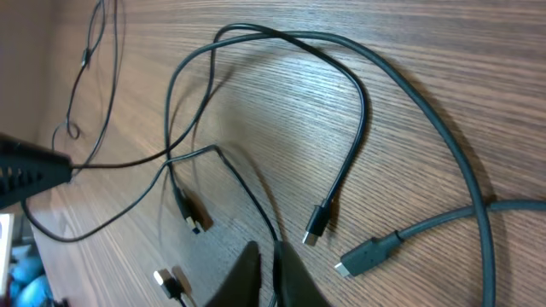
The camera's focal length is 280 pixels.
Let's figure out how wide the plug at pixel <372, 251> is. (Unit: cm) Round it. 1 cm.
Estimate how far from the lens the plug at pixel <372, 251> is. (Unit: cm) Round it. 14 cm.
